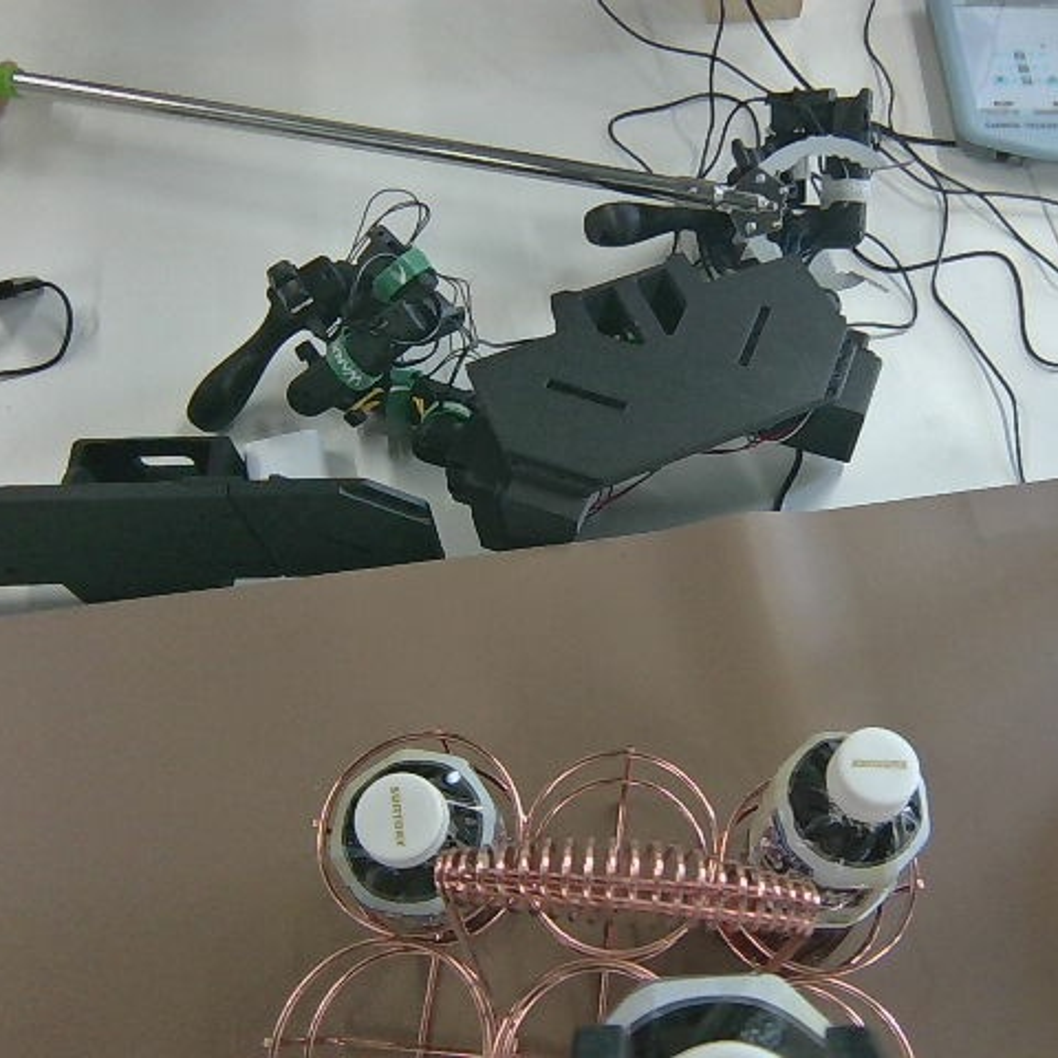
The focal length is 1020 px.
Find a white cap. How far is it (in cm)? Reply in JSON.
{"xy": [400, 814], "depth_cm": 35.1}
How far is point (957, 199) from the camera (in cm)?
91.0
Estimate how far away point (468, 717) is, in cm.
58.0
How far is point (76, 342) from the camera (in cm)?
78.6
